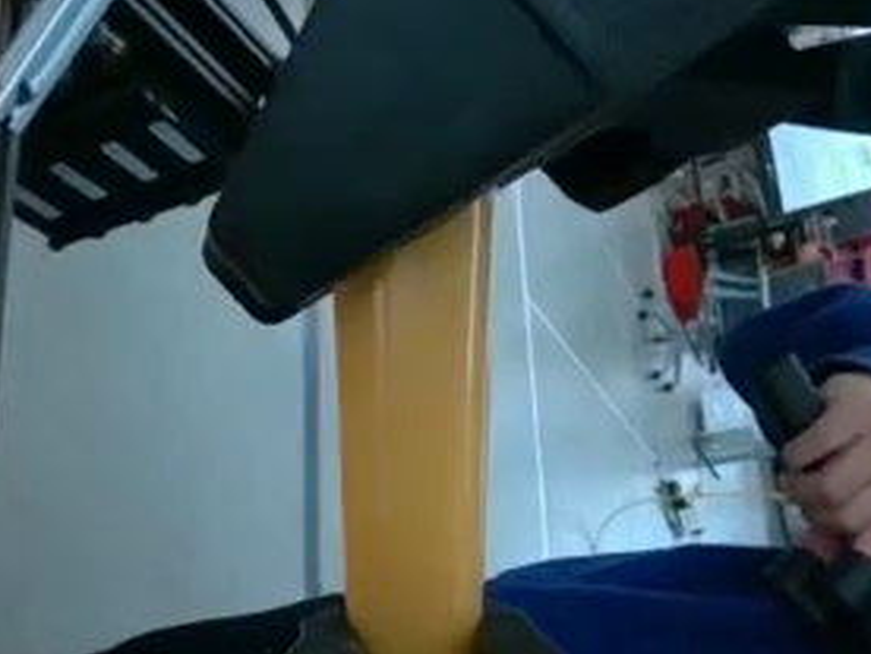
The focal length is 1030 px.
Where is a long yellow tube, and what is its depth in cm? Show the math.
Position in the image: (411, 304)
Opposite edges: (342, 467), (484, 467)
Size in the image = 484 − 342 = 142 px
True size ≈ 1.4 cm
Depth = focal length × true size ÷ size in the image = 1030 × 1.4 ÷ 142 = 10.2 cm
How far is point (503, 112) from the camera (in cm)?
8.8
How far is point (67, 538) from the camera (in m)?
1.710
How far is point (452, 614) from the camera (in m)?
0.102
